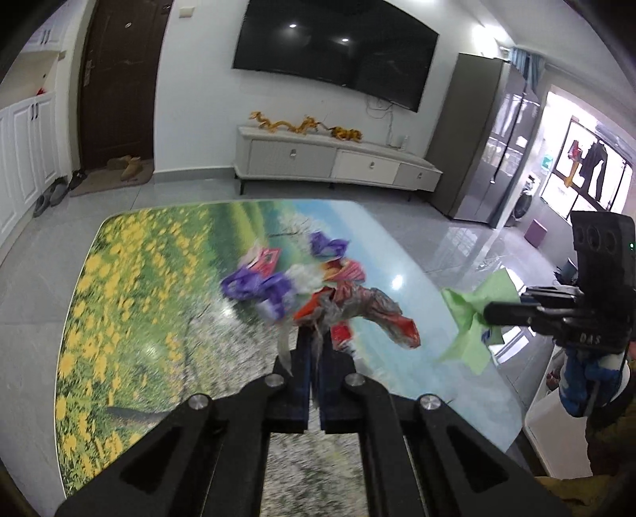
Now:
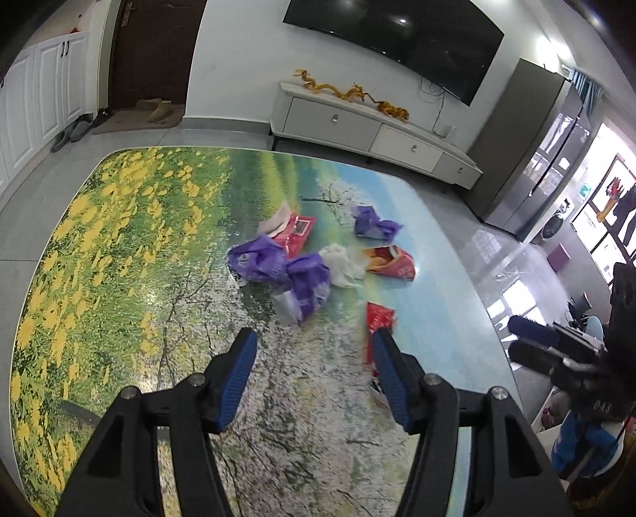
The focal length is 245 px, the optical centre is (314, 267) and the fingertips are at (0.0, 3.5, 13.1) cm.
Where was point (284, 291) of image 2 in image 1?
[262, 301]
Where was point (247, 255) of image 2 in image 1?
[234, 282]
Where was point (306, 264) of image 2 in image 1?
[274, 280]
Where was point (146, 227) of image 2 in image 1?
[155, 274]
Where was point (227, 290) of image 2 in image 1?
[224, 309]
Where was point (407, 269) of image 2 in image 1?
[356, 273]
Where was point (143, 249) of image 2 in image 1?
[157, 290]
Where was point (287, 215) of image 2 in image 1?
[258, 250]
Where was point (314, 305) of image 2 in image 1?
[284, 307]
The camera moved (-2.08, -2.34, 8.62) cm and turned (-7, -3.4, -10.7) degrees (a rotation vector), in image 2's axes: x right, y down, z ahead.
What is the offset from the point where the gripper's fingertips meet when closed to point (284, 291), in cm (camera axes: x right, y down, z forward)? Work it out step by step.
In image 1: (262, 301)
Lens distortion: small
With the camera's turn undone = (262, 301) rotated by (7, 3.4, 10.7) degrees = (275, 262)
Disparity in y = 262 - 291 = -29 px
Pixels from centre = 262 - 267 = -5 px
Depth = (focal length * move down - pixels from centre * move ahead) / disparity = (245 * (-2.34) - (-5) * 8.62) / (-29) = (-573.3 - (-43.1)) / (-29) = -530.2 / (-29) = 18.3 cm
Right of the camera = (x - centre x) * depth / focal length = (284 - 314) * 18.3 / 245 = -2.2 cm
Down from the camera = (y - centre y) * depth / focal length = (291 - 267) * 18.3 / 245 = 1.8 cm
From the fingertips = (right, down, depth) - fingertips = (-2.2, 1.8, 18.3) - (0.0, 3.5, 13.1) = (-2.2, -1.7, 5.2) cm
Between the fingers? no
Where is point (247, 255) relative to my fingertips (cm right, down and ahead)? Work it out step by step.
In image 1: (234, 282)
Lens distortion: small
With the camera's turn undone = (234, 282) rotated by (7, 3.4, 10.7) degrees = (251, 239)
Disparity in y = 239 - 255 = -16 px
Pixels from centre = 239 - 267 = -28 px
Depth = (focal length * move down - pixels from centre * move ahead) / disparity = (245 * (-2.34) - (-28) * 8.62) / (-16) = (-573.3 - (-241.36)) / (-16) = -331.94 / (-16) = 20.7 cm
Right of the camera ~ -5.9 cm
Down from the camera ~ -1.1 cm
From the fingertips = (right, down, depth) - fingertips = (-5.9, -1.1, 20.7) - (0.0, 3.5, 13.1) = (-5.9, -4.6, 7.6) cm
Between the fingers? no
